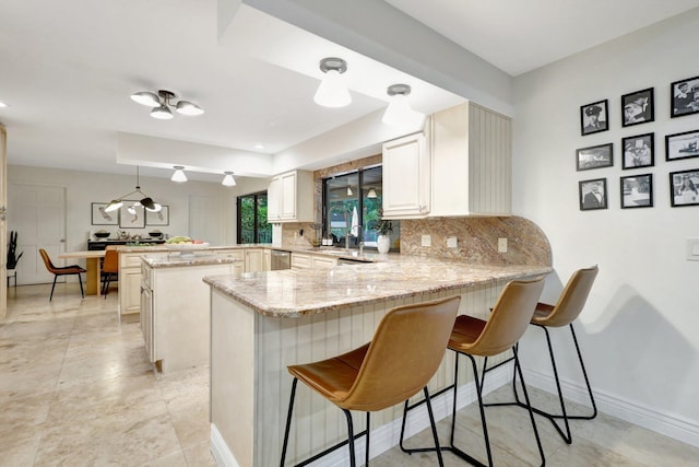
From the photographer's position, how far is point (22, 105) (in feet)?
10.8

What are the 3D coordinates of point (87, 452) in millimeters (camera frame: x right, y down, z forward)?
(-1365, 1140, 1718)

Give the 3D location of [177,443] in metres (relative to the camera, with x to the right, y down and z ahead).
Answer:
(-0.94, 1.14, 1.80)

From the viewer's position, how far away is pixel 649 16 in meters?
1.92

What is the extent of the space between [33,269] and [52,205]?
1374 mm

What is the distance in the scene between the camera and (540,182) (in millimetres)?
2506

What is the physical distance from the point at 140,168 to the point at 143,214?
1420 mm

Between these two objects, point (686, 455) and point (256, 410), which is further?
point (686, 455)

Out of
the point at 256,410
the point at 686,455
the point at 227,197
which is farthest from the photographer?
the point at 227,197

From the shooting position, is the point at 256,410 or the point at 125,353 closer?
the point at 256,410

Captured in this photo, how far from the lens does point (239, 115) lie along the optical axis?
3.51 metres

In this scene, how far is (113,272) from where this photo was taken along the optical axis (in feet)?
17.4

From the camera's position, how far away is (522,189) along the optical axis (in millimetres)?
2609

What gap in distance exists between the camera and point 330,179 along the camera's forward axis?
493cm

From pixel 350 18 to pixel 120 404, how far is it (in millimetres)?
2714

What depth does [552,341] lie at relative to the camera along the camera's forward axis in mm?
2469

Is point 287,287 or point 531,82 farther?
point 531,82

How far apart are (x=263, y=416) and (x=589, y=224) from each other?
2.34m

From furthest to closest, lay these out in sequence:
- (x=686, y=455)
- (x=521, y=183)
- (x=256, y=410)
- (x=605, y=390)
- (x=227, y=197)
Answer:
1. (x=227, y=197)
2. (x=521, y=183)
3. (x=605, y=390)
4. (x=686, y=455)
5. (x=256, y=410)

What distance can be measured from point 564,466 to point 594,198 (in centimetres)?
162

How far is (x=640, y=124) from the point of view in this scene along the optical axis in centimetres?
202

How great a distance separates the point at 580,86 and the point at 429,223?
157 centimetres

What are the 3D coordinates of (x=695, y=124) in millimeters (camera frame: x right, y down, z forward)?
(1919, -606, 1827)
